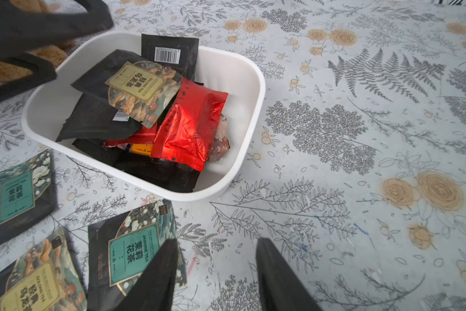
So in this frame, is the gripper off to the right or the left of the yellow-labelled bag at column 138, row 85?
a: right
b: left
a
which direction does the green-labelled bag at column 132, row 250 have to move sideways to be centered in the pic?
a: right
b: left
a
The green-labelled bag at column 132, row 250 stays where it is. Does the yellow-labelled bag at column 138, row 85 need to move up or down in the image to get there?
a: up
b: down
b
